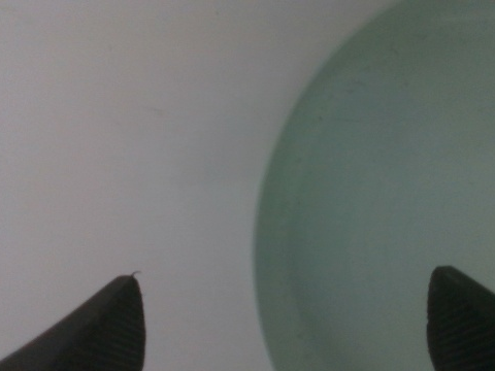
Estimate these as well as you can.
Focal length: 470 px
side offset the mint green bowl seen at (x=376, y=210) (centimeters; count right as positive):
3.7
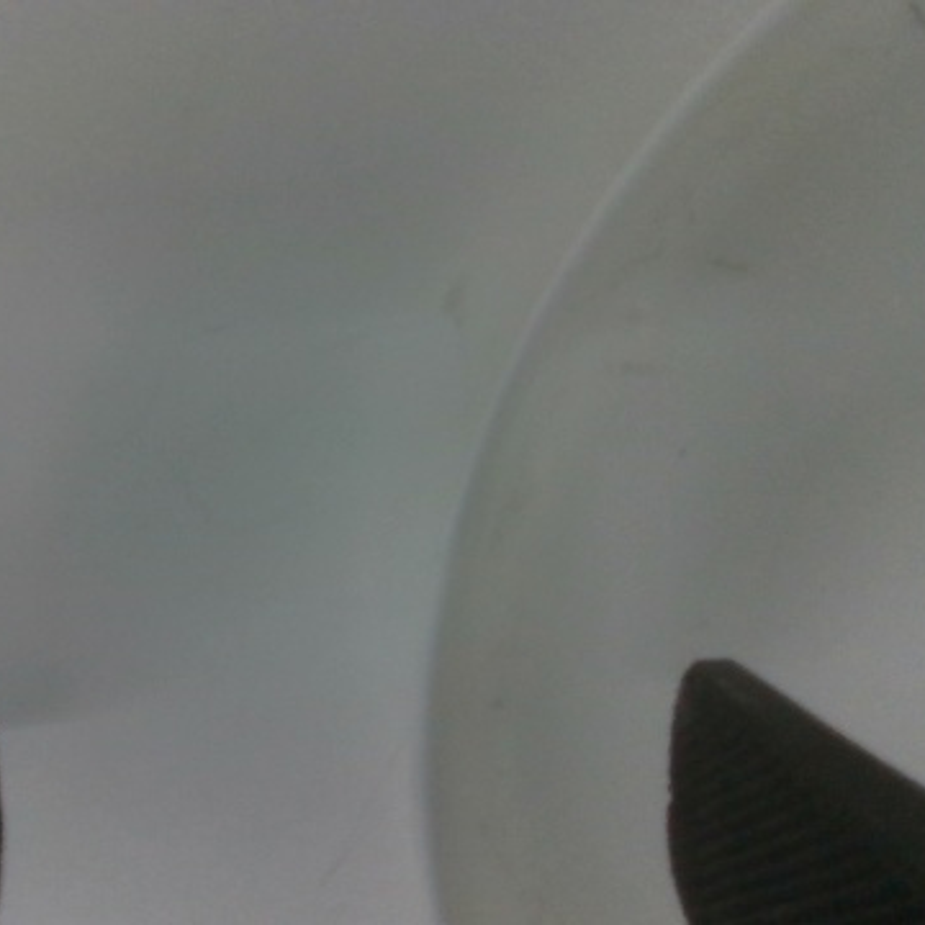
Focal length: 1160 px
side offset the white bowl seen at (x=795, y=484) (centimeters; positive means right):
5.4
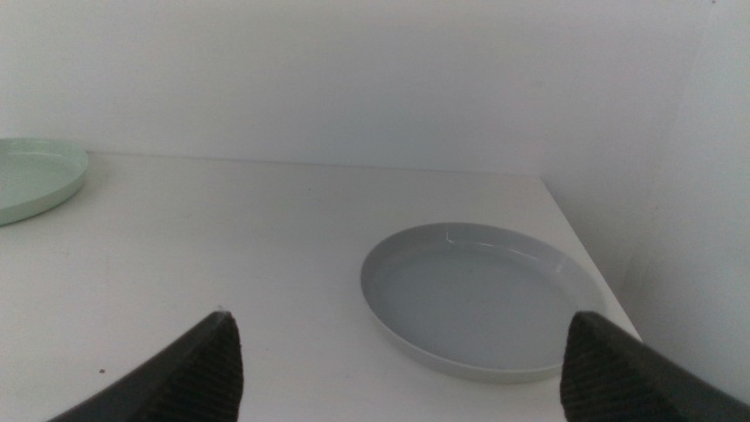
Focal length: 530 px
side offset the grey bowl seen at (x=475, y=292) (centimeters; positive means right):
7.2
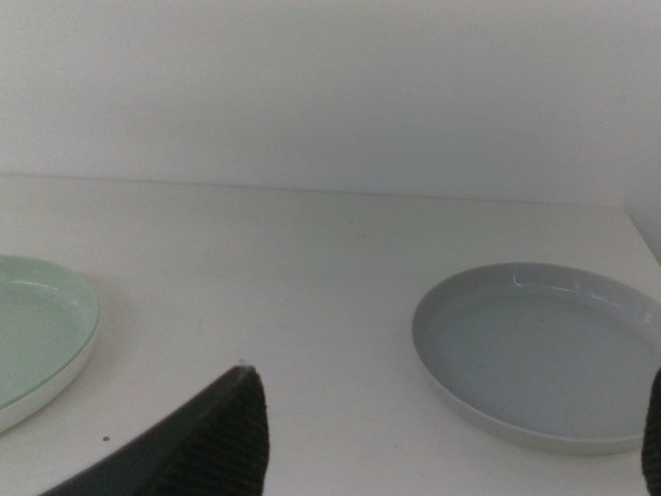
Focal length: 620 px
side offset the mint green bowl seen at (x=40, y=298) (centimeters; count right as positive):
-26.9
